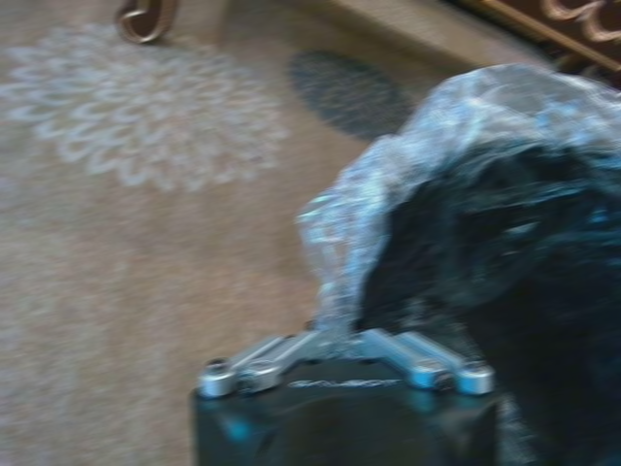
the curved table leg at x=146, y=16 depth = 70.8 cm.
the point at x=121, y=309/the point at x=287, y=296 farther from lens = The point at x=287, y=296.
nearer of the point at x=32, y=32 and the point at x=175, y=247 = The point at x=175, y=247.
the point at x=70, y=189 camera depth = 50.6 cm.
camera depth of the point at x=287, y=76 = 88.5 cm.
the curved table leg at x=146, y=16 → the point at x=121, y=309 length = 56.9 cm.
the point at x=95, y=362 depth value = 40.1 cm.
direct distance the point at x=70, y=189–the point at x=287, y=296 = 32.5 cm.
